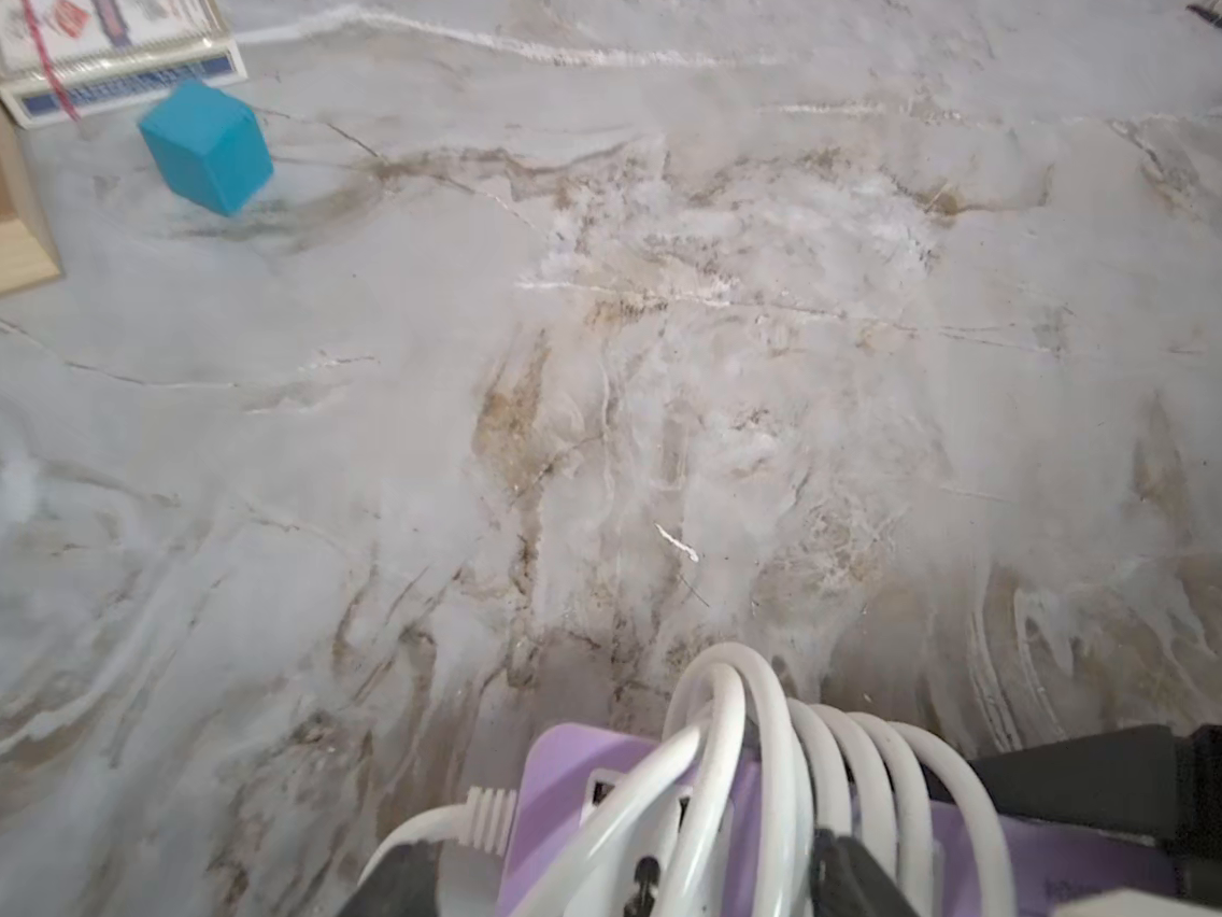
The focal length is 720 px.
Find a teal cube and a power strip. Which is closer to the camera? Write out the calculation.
Teal cube: at (200, 129), depth ≈ 26.5 cm
Power strip: at (1067, 864), depth ≈ 15.6 cm
Depths: 15.6 < 26.5
Answer: power strip
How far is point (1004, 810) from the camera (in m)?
0.17
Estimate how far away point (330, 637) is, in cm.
22.1
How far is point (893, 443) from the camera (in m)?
0.28
